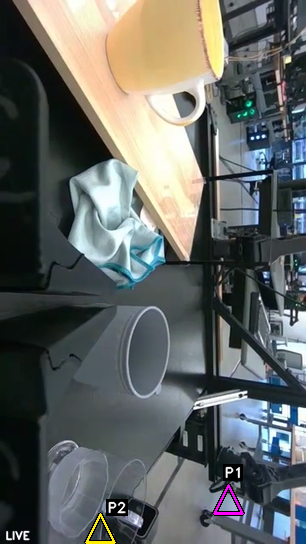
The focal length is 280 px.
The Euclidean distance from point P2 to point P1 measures 6.400 m.
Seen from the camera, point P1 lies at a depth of 5.016 m.
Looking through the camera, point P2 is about 0.211 m away.
